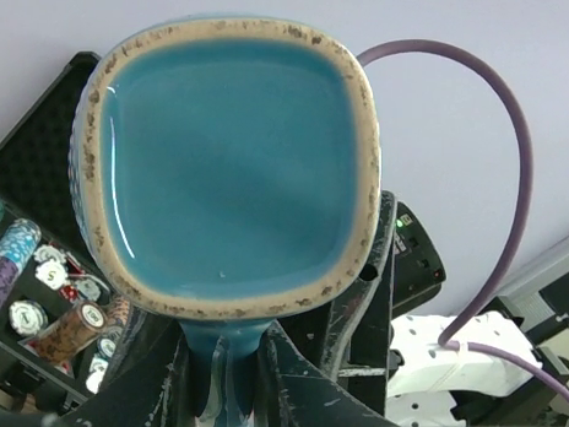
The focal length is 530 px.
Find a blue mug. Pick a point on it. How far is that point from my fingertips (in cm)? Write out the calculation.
Where the fingertips would meet: pixel (224, 324), depth ~ 14.9 cm
Blue mug: pixel (225, 168), depth ~ 9.6 cm
Forward = object depth - fingertip depth = 9.6 - 14.9 = -5.3 cm
Right of the fingertips ~ 0.0 cm
Down from the fingertips ~ -3.5 cm
Total distance = sqrt(forward**2 + right**2 + down**2) = sqrt((-5.3)**2 + 0.0**2 + (-3.5)**2) = 6.4 cm
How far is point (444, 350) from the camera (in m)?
0.422
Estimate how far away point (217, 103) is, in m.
0.093
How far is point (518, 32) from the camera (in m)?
0.634
